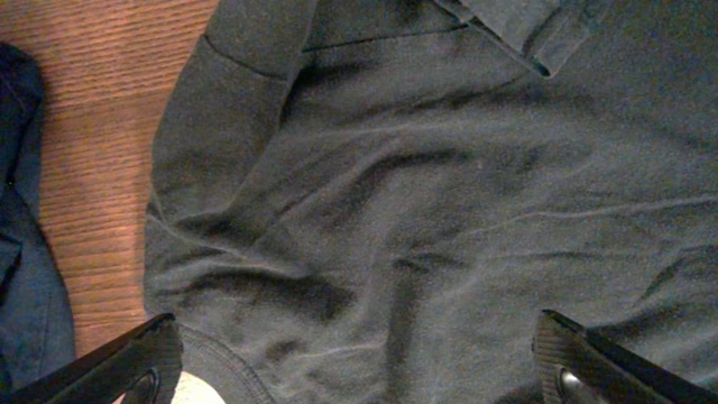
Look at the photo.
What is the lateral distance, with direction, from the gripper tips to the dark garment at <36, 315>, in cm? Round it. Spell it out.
left: fifteen centimetres
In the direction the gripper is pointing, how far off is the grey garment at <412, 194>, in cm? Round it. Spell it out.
eight centimetres
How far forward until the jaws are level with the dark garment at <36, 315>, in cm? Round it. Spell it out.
six centimetres
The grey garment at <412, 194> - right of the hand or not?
yep
